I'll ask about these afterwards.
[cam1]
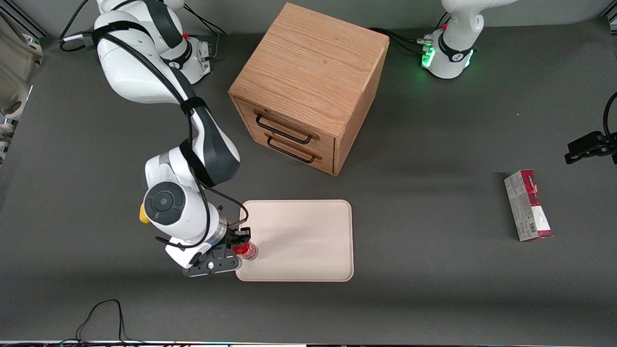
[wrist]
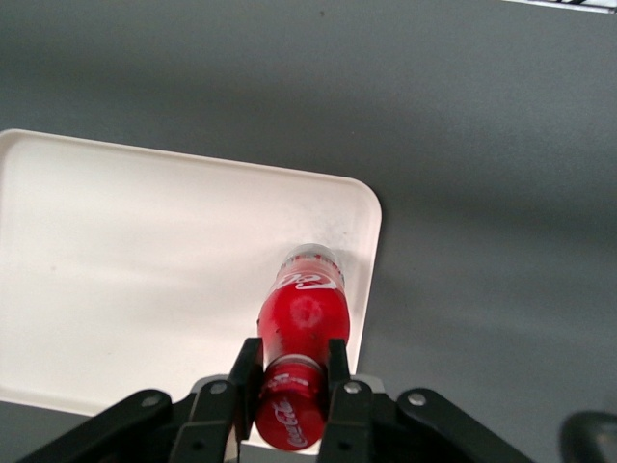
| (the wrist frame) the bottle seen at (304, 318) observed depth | 7 inches. |
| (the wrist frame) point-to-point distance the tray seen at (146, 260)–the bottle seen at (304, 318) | 10 inches. |
